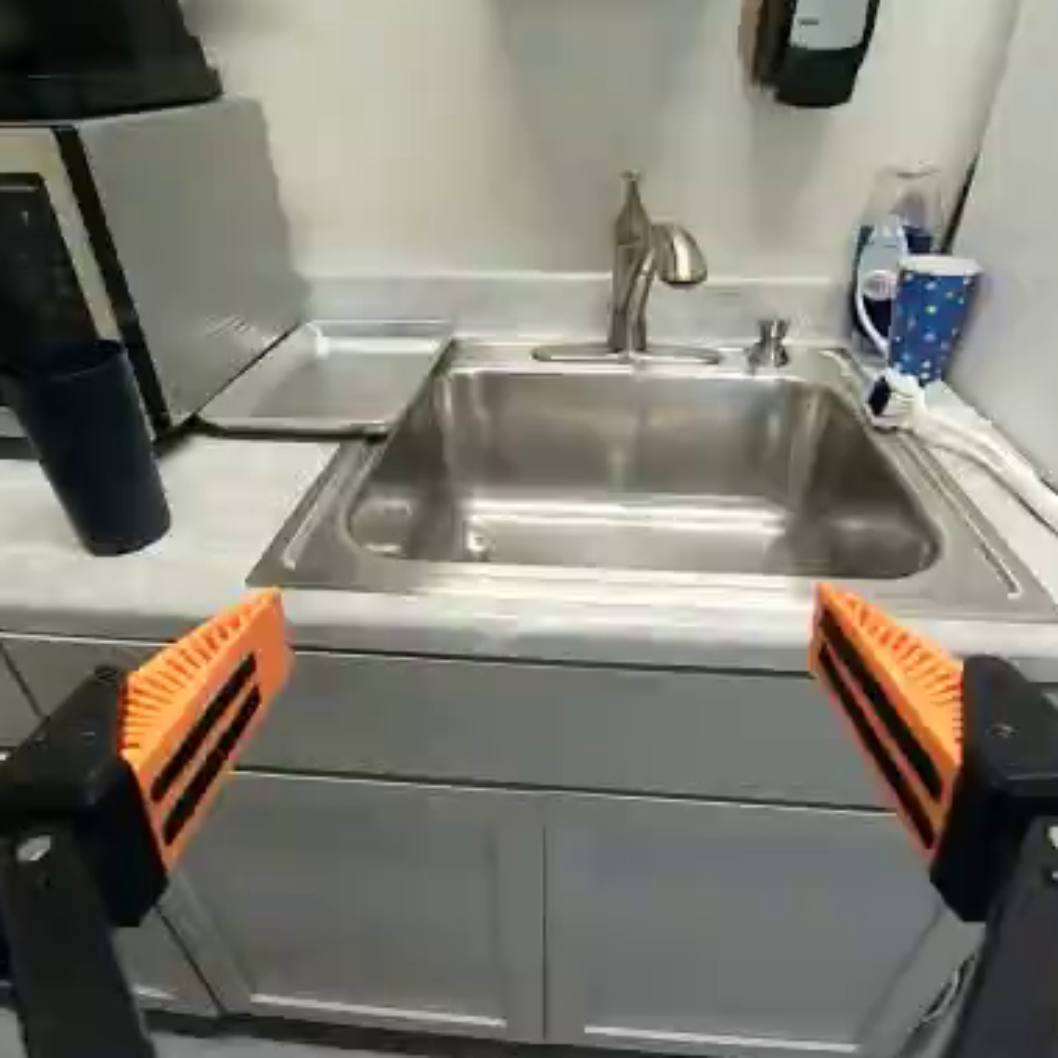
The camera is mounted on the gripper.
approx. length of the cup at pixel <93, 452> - 6.6 inches
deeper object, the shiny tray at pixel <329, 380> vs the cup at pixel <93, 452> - The shiny tray
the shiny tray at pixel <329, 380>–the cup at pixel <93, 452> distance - 12.9 inches
